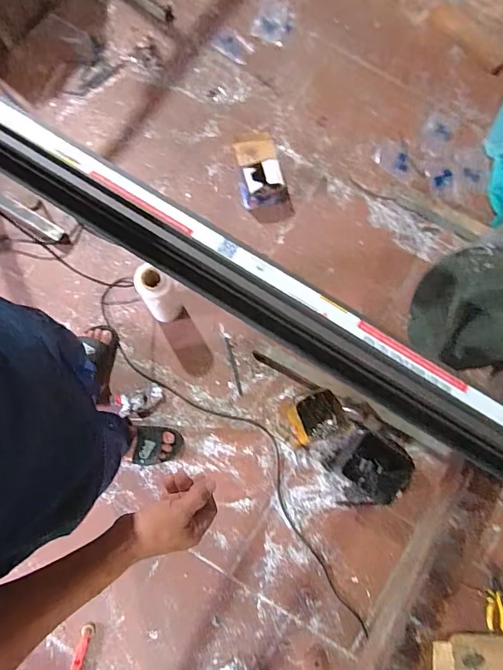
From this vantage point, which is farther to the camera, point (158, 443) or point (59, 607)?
point (158, 443)

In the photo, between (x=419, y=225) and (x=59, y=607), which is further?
(x=419, y=225)

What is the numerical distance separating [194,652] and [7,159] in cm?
125.4

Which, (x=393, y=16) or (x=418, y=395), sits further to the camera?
(x=393, y=16)

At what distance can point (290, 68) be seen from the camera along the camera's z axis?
5.176ft

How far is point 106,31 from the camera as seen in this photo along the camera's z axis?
1538 mm

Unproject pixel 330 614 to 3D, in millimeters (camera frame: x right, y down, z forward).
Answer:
(219, 778, 1153)

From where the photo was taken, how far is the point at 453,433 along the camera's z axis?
18.39 inches

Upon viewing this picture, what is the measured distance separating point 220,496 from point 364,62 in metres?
1.50

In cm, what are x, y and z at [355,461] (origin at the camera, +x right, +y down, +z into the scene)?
(30.1, 37.1, 125.8)

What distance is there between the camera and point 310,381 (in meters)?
1.29

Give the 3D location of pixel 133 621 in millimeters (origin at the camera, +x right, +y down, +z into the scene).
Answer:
(-334, 819, 1161)

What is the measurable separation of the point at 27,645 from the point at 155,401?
0.91 meters

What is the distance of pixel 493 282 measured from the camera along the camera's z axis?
20.76 inches

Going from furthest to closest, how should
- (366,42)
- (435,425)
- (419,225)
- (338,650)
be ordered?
(366,42), (419,225), (338,650), (435,425)

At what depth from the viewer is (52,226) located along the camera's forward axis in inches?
52.24

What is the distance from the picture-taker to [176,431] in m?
1.28

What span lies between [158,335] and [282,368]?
388mm

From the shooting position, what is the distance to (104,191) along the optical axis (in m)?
0.46

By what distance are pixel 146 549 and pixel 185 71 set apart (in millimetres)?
1537

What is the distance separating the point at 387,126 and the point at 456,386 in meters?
1.34

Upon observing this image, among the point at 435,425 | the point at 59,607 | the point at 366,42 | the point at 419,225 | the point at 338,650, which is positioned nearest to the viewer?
the point at 59,607

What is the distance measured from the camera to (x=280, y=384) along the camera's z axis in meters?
1.31
